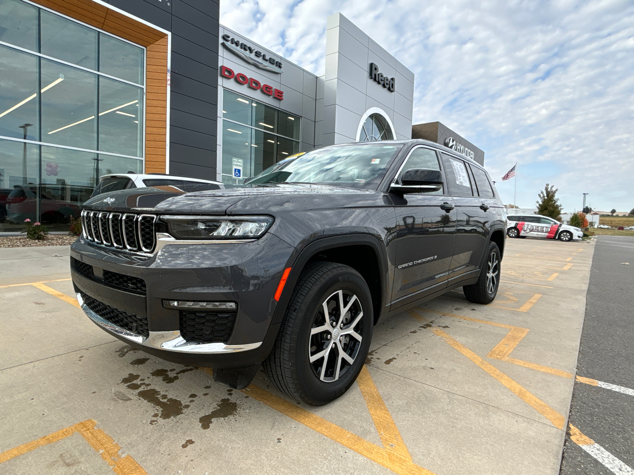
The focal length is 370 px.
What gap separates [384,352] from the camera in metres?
3.03

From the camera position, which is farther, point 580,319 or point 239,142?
point 239,142

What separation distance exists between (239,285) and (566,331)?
149 inches

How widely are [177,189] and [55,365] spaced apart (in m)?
1.54

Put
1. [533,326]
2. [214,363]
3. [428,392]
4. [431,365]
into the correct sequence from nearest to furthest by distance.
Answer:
[214,363] → [428,392] → [431,365] → [533,326]

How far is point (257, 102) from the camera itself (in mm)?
15688

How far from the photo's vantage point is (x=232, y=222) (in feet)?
5.80

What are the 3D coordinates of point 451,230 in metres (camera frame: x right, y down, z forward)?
(1.26, -0.06, 3.44)

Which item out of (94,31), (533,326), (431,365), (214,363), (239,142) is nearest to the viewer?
(214,363)

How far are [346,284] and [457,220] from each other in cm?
191

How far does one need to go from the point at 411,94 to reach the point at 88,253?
2390 centimetres

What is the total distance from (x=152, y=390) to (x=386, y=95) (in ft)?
67.8

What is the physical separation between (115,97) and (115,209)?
11700mm

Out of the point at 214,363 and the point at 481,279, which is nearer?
the point at 214,363

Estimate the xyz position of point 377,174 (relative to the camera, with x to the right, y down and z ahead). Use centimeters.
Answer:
(45, -47, 274)

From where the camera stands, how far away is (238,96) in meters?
14.9

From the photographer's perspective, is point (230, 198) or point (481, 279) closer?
point (230, 198)

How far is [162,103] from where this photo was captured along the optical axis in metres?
11.9

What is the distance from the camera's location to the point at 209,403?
7.06 feet

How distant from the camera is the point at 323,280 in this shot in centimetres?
198

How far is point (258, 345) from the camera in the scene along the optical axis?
5.78 ft

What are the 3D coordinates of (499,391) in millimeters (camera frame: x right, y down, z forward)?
(1217, 1025, 2447)

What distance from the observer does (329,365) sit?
2225 mm
